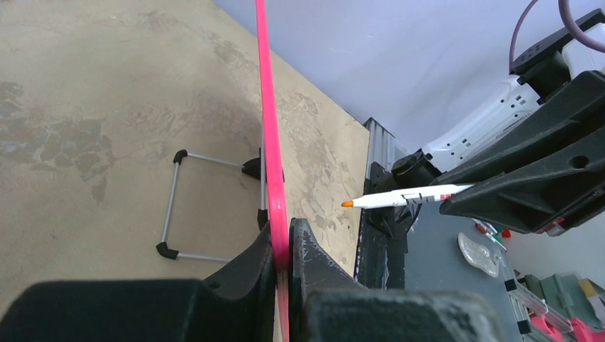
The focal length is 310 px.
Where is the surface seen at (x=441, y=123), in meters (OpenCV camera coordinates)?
(0.376, -0.141, 0.857)

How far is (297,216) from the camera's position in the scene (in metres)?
0.506

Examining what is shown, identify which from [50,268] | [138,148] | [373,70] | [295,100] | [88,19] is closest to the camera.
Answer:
[50,268]

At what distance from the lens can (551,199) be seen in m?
0.205

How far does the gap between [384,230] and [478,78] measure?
46.6cm

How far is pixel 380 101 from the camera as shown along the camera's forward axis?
2.800 ft

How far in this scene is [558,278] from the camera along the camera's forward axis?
174.7cm

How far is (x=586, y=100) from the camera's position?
0.187m

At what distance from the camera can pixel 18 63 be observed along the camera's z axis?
36.2cm

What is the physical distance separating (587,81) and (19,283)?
0.453 m

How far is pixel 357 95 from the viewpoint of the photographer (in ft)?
2.806

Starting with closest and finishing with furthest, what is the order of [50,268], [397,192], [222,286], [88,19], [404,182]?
[222,286]
[397,192]
[50,268]
[88,19]
[404,182]

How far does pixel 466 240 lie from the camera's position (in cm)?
80.4

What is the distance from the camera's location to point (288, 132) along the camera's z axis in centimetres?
62.2

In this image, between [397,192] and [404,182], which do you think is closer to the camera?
[397,192]

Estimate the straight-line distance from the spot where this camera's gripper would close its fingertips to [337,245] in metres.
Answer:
0.396

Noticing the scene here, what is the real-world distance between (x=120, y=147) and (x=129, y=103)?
0.080 m

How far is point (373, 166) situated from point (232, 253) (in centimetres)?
44.5

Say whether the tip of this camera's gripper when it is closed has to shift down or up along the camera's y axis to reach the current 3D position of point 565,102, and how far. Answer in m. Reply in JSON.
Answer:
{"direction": "up", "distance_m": 0.071}

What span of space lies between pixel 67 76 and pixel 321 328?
49.6cm

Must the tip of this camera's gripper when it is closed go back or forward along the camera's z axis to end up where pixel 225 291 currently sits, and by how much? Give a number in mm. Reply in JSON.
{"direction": "back", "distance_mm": 82}

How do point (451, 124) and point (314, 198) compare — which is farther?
point (451, 124)

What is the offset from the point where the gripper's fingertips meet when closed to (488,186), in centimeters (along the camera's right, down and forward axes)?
(12.2, -1.7, 4.5)

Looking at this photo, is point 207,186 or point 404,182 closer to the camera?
point 207,186

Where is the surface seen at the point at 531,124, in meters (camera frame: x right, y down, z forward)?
(0.151, -0.033, 0.204)

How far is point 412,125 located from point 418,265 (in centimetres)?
41.7

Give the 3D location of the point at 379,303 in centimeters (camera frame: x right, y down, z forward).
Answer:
(0.8, 1.4, 3.4)
